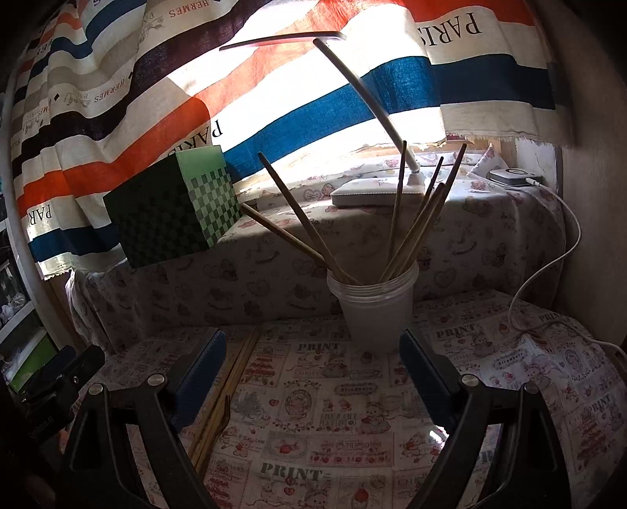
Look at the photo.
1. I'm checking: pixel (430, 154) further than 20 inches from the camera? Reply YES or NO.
NO
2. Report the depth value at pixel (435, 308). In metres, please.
0.299 metres
